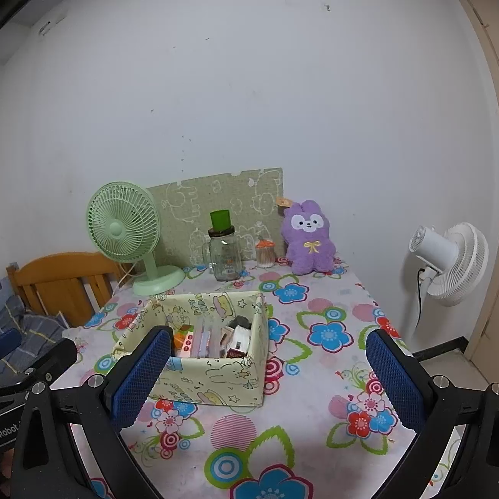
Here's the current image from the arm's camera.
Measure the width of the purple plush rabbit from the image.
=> 118 millimetres
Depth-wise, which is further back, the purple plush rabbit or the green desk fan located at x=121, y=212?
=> The purple plush rabbit
